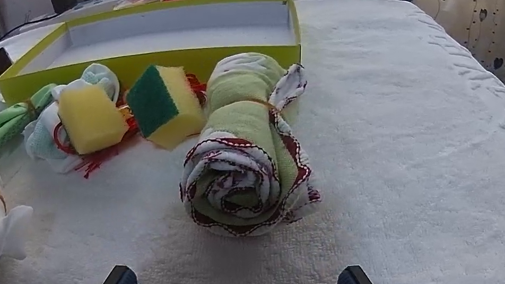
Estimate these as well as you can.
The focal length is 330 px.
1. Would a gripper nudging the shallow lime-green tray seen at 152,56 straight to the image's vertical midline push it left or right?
Right.
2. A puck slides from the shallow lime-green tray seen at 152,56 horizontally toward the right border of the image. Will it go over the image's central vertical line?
Yes.
